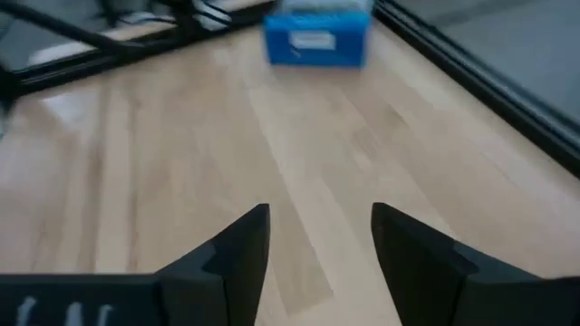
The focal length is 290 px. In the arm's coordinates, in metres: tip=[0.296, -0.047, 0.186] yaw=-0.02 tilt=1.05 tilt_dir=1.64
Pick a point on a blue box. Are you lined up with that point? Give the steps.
Blue box: at (319, 39)
Spot straight below the gripper: (333, 320)
Offset right in the image ≈ 0.015 m (measured in the arm's xy plane; from this camera angle, the point appears left of the landing spot)
Offset up in the image ≈ 0.386 m
Image right, in the arm's axes = (cos(yaw), sin(yaw)) = (cos(-0.02), sin(-0.02)) = (1.000, -0.020)
Image up, in the arm's axes = (-sin(yaw), cos(yaw)) = (0.020, 1.000)
Move = offset right × image right + offset up × image up = 0.015 × (1.000, -0.020) + 0.386 × (0.020, 1.000) = (0.023, 0.386) m
New position = tip + move = (0.296, -0.047) + (0.023, 0.386) = (0.319, 0.339) m
Length of the move = √(0.023² + 0.386²) = 0.387 m
Lined up (within 0.02 m)? 0.387 ≥ 0.02, so no
